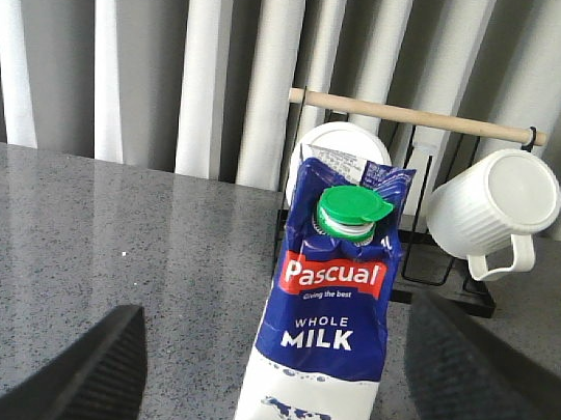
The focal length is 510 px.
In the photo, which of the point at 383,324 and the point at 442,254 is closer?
the point at 383,324

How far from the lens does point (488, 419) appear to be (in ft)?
0.254

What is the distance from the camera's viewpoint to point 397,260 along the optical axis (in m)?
0.229

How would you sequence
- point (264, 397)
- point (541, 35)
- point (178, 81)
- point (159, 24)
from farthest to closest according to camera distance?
point (178, 81), point (159, 24), point (541, 35), point (264, 397)

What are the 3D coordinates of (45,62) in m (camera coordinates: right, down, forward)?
(-0.284, -0.178, 0.623)

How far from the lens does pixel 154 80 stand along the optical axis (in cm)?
63.5

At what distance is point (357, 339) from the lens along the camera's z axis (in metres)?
0.251

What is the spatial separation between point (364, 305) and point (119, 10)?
0.479 metres

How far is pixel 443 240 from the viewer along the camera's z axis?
48.4 cm

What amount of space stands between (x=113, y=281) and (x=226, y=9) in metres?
0.321

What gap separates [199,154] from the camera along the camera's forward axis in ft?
2.164

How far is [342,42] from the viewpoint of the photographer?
0.586 m

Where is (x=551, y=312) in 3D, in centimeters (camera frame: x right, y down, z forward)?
(28.0, 10.6, 52.7)

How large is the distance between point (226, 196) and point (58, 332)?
0.285m

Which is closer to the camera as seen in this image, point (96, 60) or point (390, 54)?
point (390, 54)

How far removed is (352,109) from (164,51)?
274 millimetres

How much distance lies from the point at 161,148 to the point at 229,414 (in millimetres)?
418

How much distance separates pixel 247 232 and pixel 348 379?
0.329 m

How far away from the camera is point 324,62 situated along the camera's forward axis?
1.875 feet

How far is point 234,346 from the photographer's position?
41.4cm

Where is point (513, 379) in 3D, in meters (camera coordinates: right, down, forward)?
(0.034, 0.025, 0.075)

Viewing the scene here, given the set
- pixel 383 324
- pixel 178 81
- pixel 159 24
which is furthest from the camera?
pixel 178 81

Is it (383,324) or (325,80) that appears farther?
(325,80)
